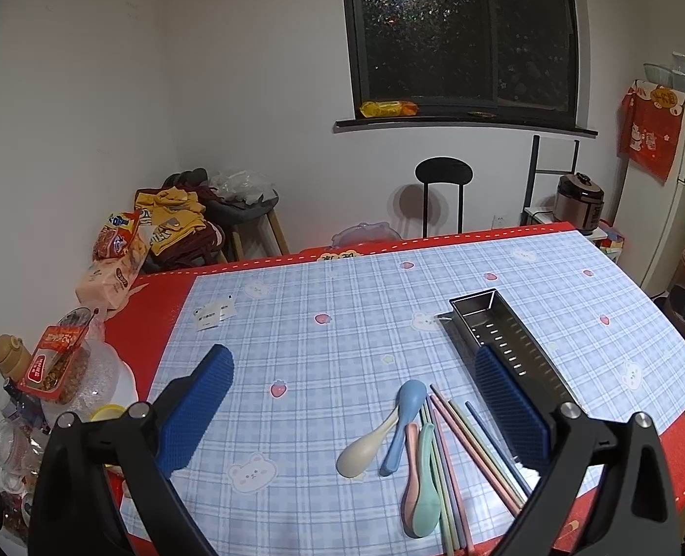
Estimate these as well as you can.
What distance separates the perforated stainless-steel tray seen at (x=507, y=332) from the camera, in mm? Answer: 457
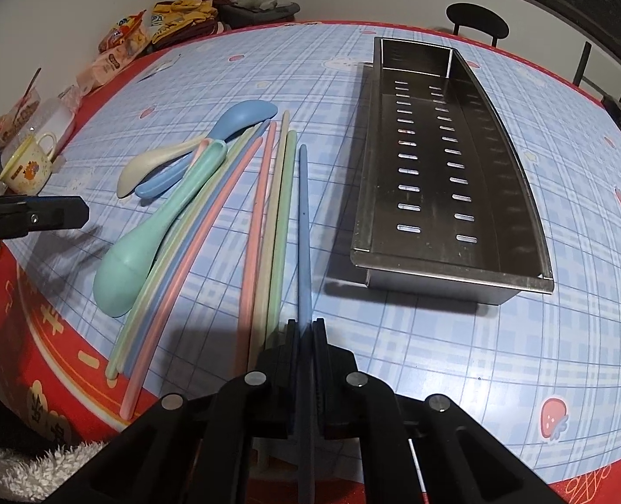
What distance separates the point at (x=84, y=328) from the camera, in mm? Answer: 146
